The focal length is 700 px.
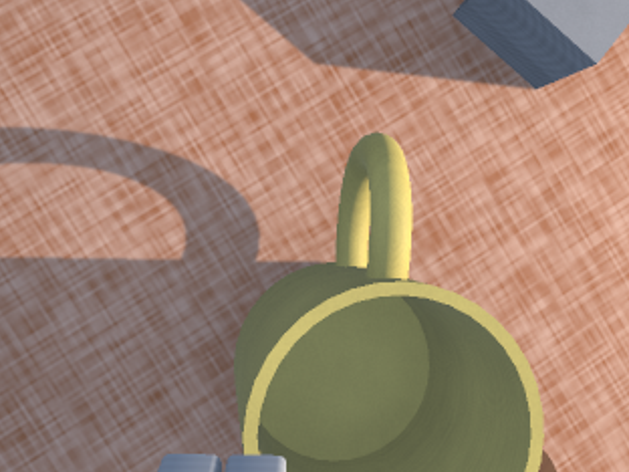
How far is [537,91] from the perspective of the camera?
238 millimetres

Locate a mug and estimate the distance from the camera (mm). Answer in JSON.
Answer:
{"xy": [388, 398], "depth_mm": 228}

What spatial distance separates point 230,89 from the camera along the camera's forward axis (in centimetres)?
22.3

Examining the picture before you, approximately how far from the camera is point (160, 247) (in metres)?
0.221

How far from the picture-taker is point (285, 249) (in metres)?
0.226

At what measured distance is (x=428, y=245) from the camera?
23.3 cm

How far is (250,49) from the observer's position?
0.224 metres

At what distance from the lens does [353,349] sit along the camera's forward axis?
226 millimetres

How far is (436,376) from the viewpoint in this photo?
22.2 centimetres
